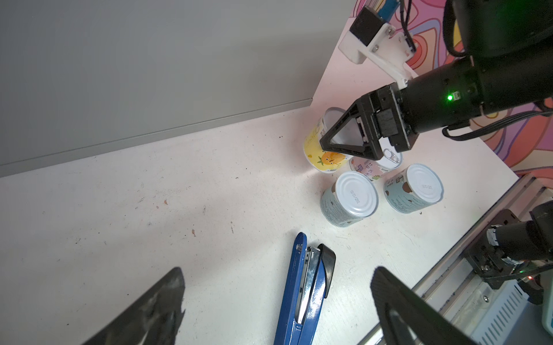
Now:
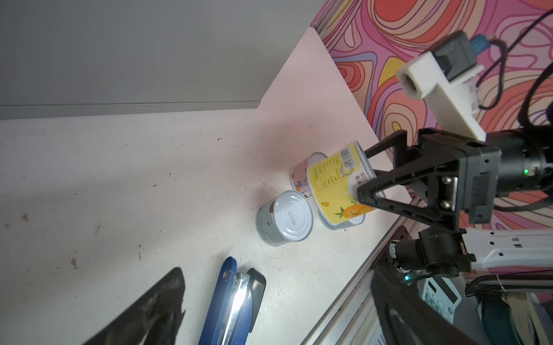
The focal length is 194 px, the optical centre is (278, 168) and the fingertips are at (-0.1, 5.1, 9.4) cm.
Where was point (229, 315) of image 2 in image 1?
[304, 281]
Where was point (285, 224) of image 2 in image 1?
[349, 202]
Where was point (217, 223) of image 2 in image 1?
[286, 205]
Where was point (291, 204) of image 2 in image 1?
[352, 183]
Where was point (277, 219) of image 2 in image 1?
[340, 197]
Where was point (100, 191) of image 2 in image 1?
[203, 184]
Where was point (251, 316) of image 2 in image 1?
[324, 283]
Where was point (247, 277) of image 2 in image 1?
[317, 250]
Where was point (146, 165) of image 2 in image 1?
[229, 163]
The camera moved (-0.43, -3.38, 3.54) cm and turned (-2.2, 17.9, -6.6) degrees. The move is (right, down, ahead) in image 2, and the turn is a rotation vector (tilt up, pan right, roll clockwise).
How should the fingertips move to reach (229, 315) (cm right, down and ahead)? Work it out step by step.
In image 1: (304, 281)
Lens distortion: small
Corrected for the turn = (304, 281) rotated by (2.2, -17.9, 6.6) degrees = (230, 272)
Parallax in y = 272 - 315 = -43 px
Pixels from centre = 272 - 168 = 104 px
Depth = (focal length · move down - pixels from centre · move ahead) / parallax = (194 · (-3.38) - 104 · 3.54) / (-43) = (-655.72 - 368.16) / (-43) = -1023.88 / (-43) = 23.8 cm
Right of the camera ≈ -6.1 cm
Down from the camera ≈ 16.9 cm
From the fingertips = (right, down, depth) - fingertips = (-6.1, 16.9, 23.8) - (-0.1, 5.1, 9.4) = (-6.0, 11.8, 14.4) cm
Between the fingers? no
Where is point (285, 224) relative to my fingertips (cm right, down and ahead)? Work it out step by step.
In image 1: (349, 202)
Lens distortion: small
Corrected for the turn = (349, 202) rotated by (2.2, -17.9, 6.6) degrees = (282, 197)
Parallax in y = 197 - 224 = -27 px
Pixels from centre = 197 - 168 = 29 px
Depth = (focal length · move down - pixels from centre · move ahead) / parallax = (194 · (-3.38) - 29 · 3.54) / (-27) = (-655.72 - 102.66) / (-27) = -758.38 / (-27) = 28.1 cm
Right of the camera ≈ 1.1 cm
Down from the camera ≈ 7.6 cm
From the fingertips = (right, down, depth) - fingertips = (1.1, 7.6, 28.1) - (-0.1, 5.1, 9.4) = (1.2, 2.5, 18.7) cm
Between the fingers? no
